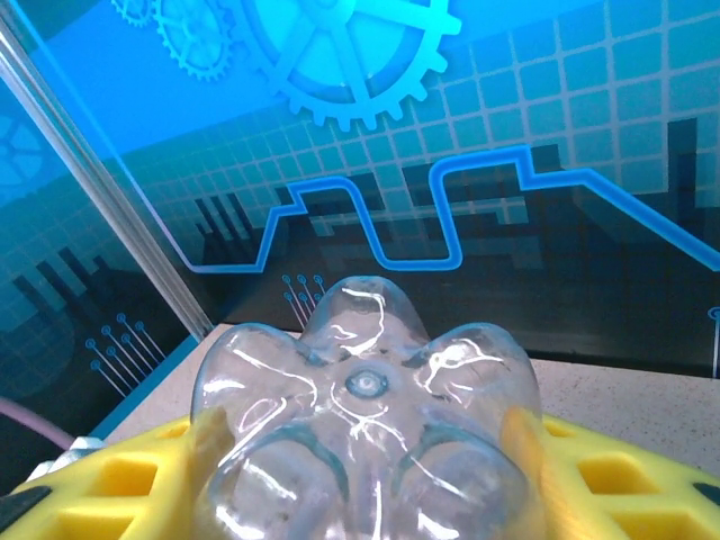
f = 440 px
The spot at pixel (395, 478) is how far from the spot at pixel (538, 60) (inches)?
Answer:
16.5 in
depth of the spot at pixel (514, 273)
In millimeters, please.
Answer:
535 mm
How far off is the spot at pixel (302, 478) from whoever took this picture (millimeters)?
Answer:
69 mm
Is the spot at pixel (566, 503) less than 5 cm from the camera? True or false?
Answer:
false
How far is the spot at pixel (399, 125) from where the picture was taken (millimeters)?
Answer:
492 mm
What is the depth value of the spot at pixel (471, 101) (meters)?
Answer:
0.439 m
